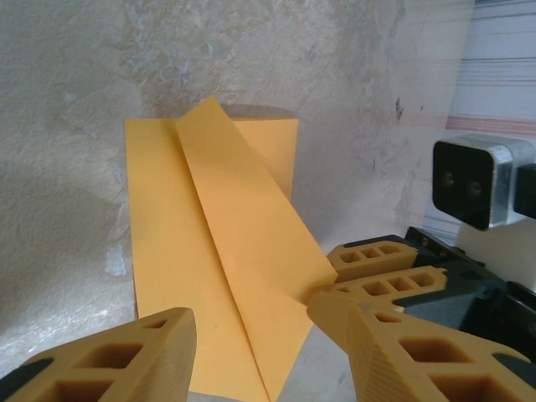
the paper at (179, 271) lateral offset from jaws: Left by 3.5cm.
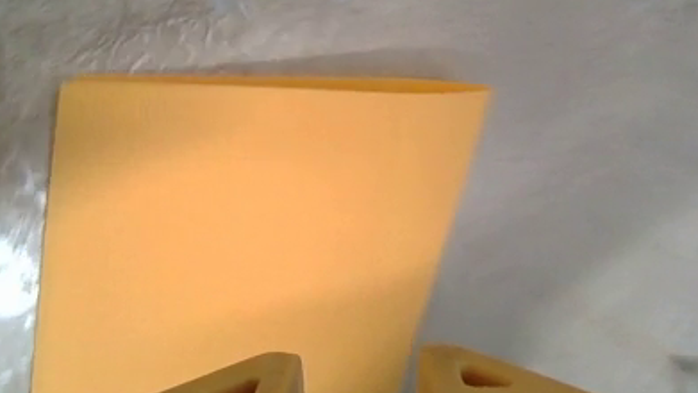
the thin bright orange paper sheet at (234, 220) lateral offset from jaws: Left by 2.2cm.
